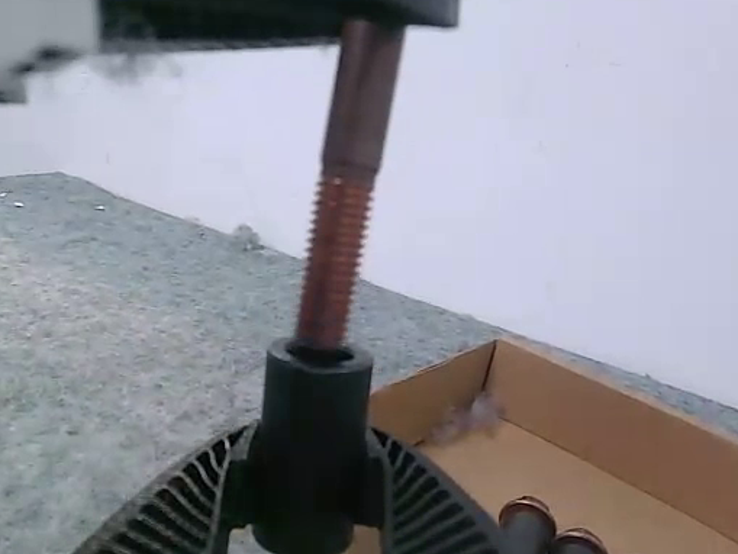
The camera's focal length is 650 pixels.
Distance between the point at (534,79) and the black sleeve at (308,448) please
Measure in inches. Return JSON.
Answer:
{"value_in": 14.6}
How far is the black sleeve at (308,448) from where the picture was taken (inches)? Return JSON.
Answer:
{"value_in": 4.2}
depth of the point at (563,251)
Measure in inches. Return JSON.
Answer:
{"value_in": 17.3}
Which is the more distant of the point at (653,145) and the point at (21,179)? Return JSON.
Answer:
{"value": "point at (21,179)"}
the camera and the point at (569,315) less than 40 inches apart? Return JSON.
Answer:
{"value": true}
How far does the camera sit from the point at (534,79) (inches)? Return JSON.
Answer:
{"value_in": 16.7}
